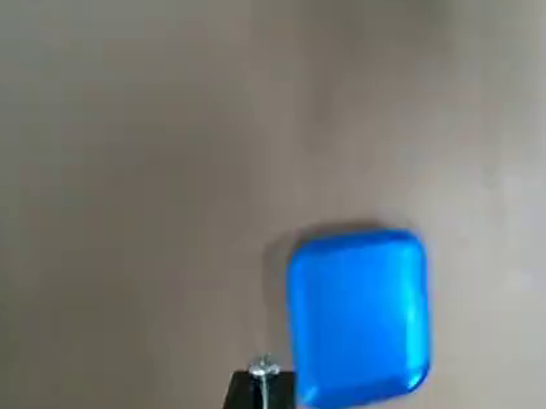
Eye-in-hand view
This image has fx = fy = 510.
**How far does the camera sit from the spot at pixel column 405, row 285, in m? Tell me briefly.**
Estimated at 0.287 metres.

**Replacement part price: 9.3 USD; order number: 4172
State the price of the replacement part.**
The replacement part costs 9.3 USD.

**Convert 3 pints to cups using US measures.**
3 US pints is 6 cups.

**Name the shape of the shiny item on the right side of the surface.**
Rectangle with rounded corners

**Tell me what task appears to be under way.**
Possibly approaching or handling a blue object

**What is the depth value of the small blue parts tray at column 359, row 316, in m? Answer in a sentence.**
The depth is 0.283 metres.

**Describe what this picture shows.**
A shiny blue rounded rectangular object lies on a plain brownish-grey surface, with a black piece topped by a metal screw at the bottom edge.

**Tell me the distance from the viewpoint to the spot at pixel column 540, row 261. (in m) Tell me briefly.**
Close to 0.329 metres.

